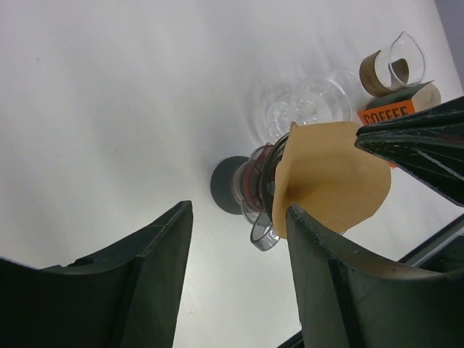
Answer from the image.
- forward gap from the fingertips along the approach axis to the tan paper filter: 64 mm
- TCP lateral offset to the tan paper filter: right 80 mm
